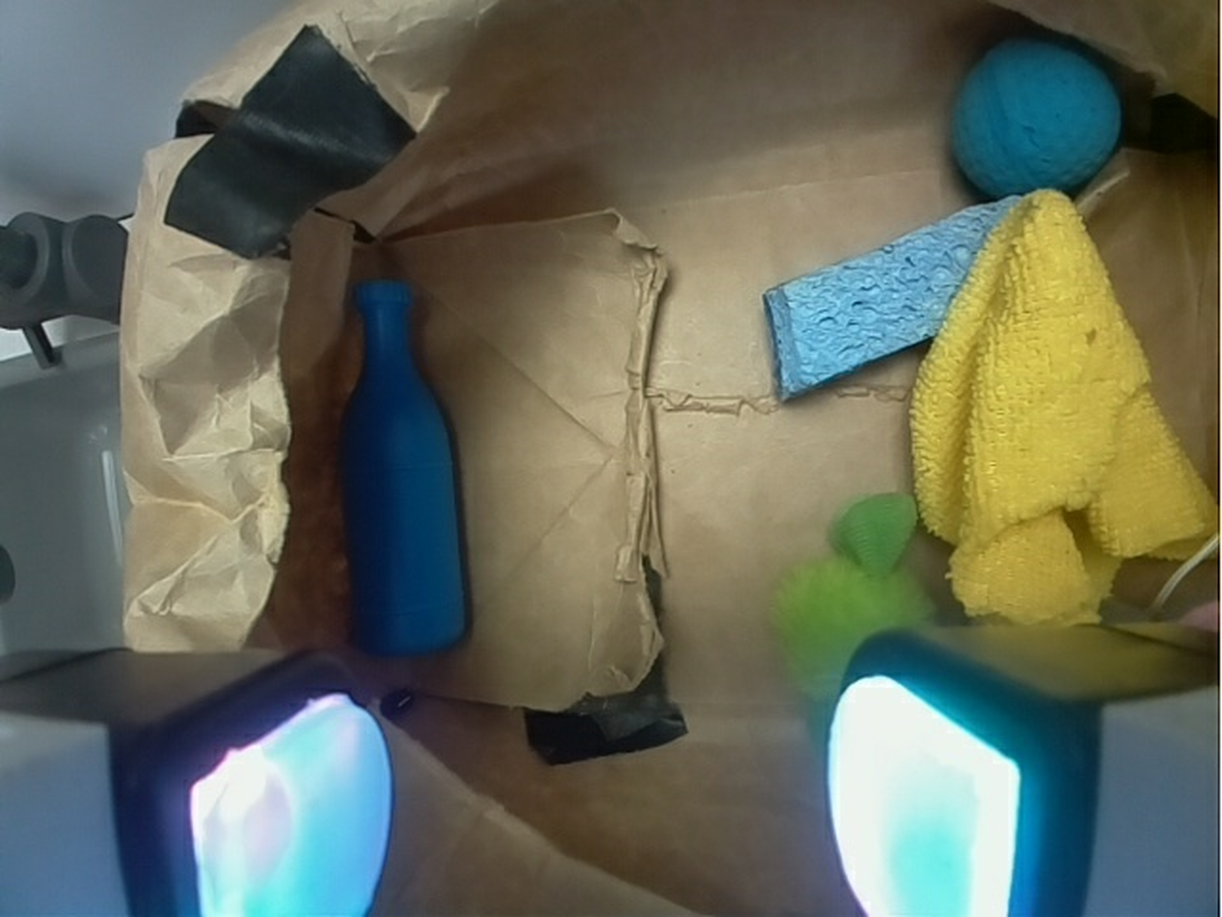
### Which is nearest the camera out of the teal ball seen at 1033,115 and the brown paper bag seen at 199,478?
For the teal ball seen at 1033,115 versus the brown paper bag seen at 199,478, closer to the camera is the brown paper bag.

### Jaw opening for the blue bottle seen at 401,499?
To grasp the blue bottle seen at 401,499, the gripper must open about 3.3 centimeters.

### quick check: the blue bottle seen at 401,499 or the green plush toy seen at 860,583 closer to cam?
Of the blue bottle seen at 401,499 and the green plush toy seen at 860,583, the camera is closer to the green plush toy.

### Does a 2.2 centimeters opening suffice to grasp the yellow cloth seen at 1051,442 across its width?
No.

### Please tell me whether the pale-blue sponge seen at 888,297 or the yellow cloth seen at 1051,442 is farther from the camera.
Of the pale-blue sponge seen at 888,297 and the yellow cloth seen at 1051,442, the more remote from the camera is the pale-blue sponge.

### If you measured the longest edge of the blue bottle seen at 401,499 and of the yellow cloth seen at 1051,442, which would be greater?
Going by longest dimension, the larger of the blue bottle seen at 401,499 and the yellow cloth seen at 1051,442 is the blue bottle.

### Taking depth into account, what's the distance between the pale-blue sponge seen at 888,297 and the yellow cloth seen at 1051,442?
The 3D distance between the pale-blue sponge seen at 888,297 and the yellow cloth seen at 1051,442 comes to 5.1 centimeters.

